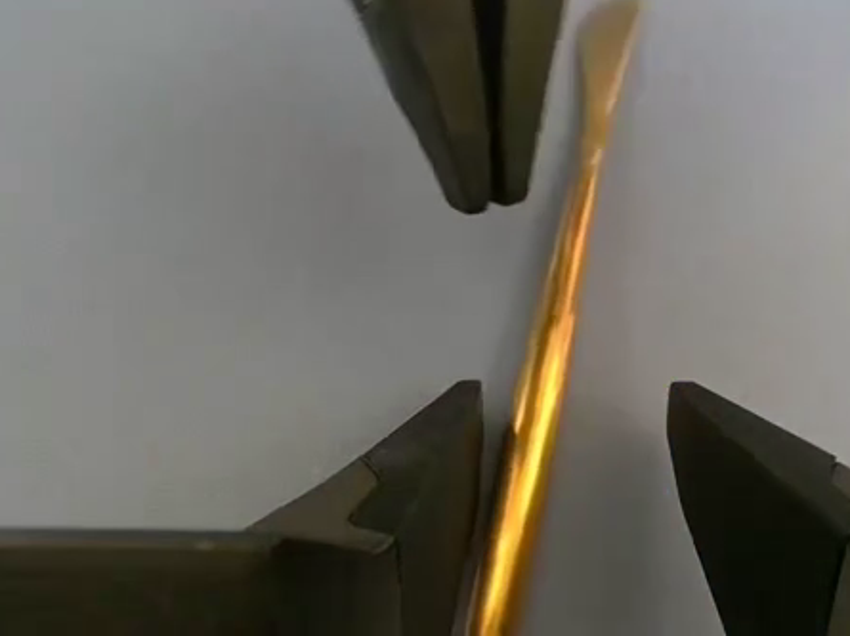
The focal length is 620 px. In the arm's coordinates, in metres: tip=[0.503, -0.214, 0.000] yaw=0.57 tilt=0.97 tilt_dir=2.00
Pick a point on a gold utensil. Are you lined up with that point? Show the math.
Gold utensil: at (560, 312)
Going straight down, the gripper lands at: (570, 410)
Gap right in the image ~ -0.001 m
Gap up in the image ~ 0.020 m
Image right, in the arm's axes = (cos(yaw), sin(yaw)) = (cos(0.57), sin(0.57)) = (0.842, 0.540)
Image up, in the arm's axes = (-sin(yaw), cos(yaw)) = (-0.540, 0.842)
Move = gap right * image right + gap up * image up = -0.001 * (0.842, 0.540) + 0.020 * (-0.540, 0.842) = (-0.012, 0.016) m
Target = tip + move = (0.503, -0.214) + (-0.012, 0.016) = (0.491, -0.198) m
Distance to move = sqrt((-0.012)**2 + 0.016**2) = 0.02000 m
Lined up (within 0.02 m)? 0.02000 >= 0.02, so no
